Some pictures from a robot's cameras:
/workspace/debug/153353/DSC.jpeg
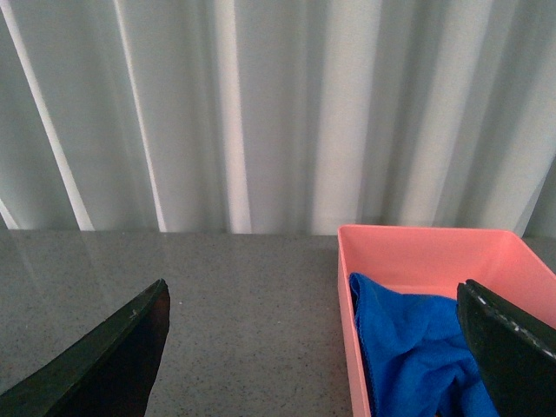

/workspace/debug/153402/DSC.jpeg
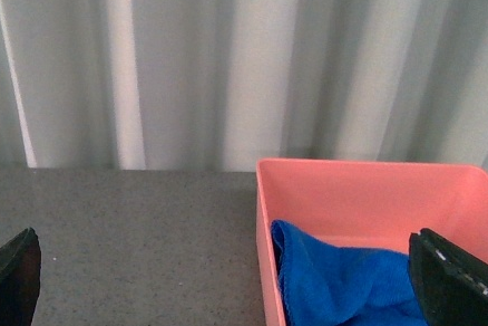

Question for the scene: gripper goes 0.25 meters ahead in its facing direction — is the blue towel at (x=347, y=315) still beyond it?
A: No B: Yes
A: No

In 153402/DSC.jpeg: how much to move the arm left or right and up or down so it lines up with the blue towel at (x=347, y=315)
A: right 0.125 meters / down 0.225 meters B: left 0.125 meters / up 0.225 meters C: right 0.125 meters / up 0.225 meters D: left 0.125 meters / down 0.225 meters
A: right 0.125 meters / down 0.225 meters

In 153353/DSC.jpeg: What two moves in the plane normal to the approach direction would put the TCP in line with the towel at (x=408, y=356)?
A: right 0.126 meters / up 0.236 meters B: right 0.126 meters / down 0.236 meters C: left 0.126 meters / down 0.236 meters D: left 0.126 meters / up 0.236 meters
B: right 0.126 meters / down 0.236 meters

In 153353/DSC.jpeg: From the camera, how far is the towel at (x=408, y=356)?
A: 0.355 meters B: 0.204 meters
A: 0.355 meters

